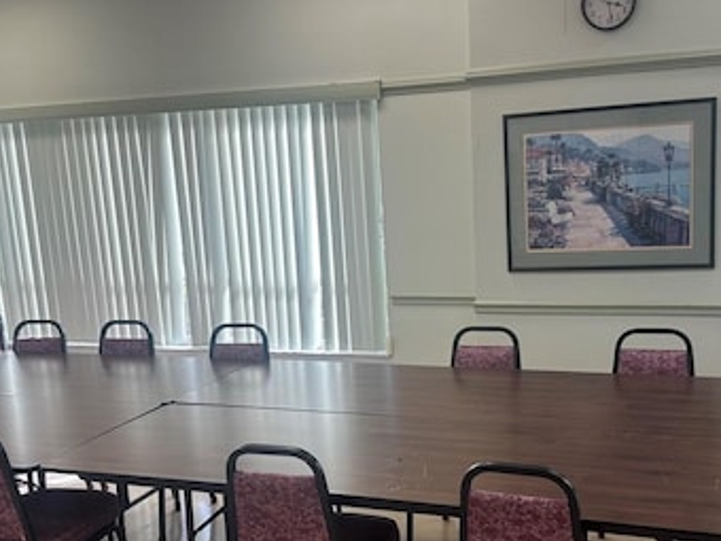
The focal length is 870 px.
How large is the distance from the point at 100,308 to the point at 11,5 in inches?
81.8

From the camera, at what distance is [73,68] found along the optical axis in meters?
5.93

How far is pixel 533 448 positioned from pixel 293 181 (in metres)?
3.12

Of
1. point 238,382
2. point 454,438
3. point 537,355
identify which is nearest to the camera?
point 454,438

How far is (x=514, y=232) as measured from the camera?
15.8 feet

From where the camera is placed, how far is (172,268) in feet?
19.4

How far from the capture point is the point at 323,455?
2807mm

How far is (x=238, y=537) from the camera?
2544mm

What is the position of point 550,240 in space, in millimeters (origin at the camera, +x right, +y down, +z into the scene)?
(1036, -156, 4743)

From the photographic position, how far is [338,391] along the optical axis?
3.65m

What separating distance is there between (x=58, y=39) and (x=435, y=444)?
4347mm

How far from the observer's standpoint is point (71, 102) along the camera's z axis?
19.5 ft

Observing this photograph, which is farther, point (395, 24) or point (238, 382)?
point (395, 24)

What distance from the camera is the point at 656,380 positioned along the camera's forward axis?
11.5 feet

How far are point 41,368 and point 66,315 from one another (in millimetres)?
1849

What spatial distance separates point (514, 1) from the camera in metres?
4.61

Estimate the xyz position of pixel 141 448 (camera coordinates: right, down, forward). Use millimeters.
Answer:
(-763, 622, 3001)

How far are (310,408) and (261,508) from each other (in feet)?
3.15

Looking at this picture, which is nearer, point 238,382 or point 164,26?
point 238,382

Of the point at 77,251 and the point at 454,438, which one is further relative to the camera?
the point at 77,251

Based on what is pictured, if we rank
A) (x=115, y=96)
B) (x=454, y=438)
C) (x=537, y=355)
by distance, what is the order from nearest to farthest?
(x=454, y=438)
(x=537, y=355)
(x=115, y=96)

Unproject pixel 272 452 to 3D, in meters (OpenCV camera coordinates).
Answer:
(-0.25, 0.51, 2.40)

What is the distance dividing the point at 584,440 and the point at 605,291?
2036mm
